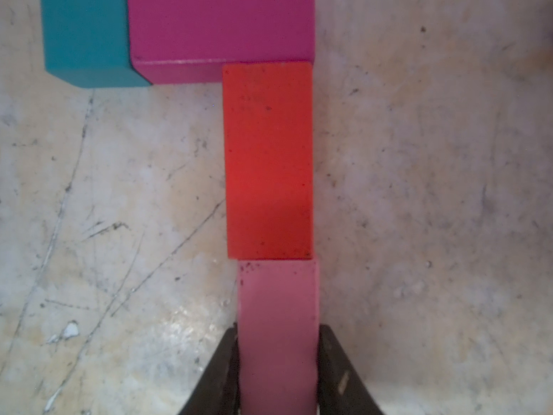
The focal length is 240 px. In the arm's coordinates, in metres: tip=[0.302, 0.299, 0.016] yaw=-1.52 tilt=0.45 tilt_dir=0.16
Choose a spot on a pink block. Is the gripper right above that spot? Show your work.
Pink block: pixel (277, 333)
Where the gripper would land: (276, 348)
Gap right in the picture: about 0.001 m
Gap up in the picture: about 0.012 m
Picture right, in the arm's axes = (cos(yaw), sin(yaw)) = (cos(-1.52), sin(-1.52)) = (0.051, -0.999)
Picture up, in the arm's axes = (-sin(yaw), cos(yaw)) = (0.999, 0.051)
Move = gap right * picture right + gap up * picture up = 0.001 * (0.051, -0.999) + 0.012 * (0.999, 0.051) = (0.012, 0.000) m
New position = tip + move = (0.302, 0.299) + (0.012, 0.000) = (0.314, 0.299) m
Length of the move = sqrt(0.012^2 + 0.000^2) = 0.012 m
Lined up (within 0.02 m)? 0.012 < 0.02, so yes
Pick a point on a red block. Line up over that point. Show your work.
Red block: pixel (268, 159)
Where the gripper would land: (276, 348)
Gap right in the picture: about -0.003 m
Gap up in the picture: about 0.067 m
Picture right, in the arm's axes = (cos(yaw), sin(yaw)) = (cos(-1.52), sin(-1.52)) = (0.051, -0.999)
Picture up, in the arm's axes = (-sin(yaw), cos(yaw)) = (0.999, 0.051)
Move = gap right * picture right + gap up * picture up = -0.003 * (0.051, -0.999) + 0.067 * (0.999, 0.051) = (0.067, 0.006) m
New position = tip + move = (0.302, 0.299) + (0.067, 0.006) = (0.369, 0.305) m
Length of the move = sqrt(0.067^2 + 0.006^2) = 0.067 m
Lined up before the move (within 0.02 m)? 0.067 >= 0.02, so no
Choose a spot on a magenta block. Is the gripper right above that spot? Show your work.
Magenta block: pixel (220, 34)
Where the gripper would land: (276, 348)
Gap right in the picture: about -0.019 m
Gap up in the picture: about 0.105 m
Picture right, in the arm's axes = (cos(yaw), sin(yaw)) = (cos(-1.52), sin(-1.52)) = (0.051, -0.999)
Picture up, in the arm's axes = (-sin(yaw), cos(yaw)) = (0.999, 0.051)
Move = gap right * picture right + gap up * picture up = -0.019 * (0.051, -0.999) + 0.105 * (0.999, 0.051) = (0.104, 0.024) m
New position = tip + move = (0.302, 0.299) + (0.104, 0.024) = (0.406, 0.323) m
Length of the move = sqrt(0.104^2 + 0.024^2) = 0.107 m
Lined up (within 0.02 m)? 0.107 >= 0.02, so no
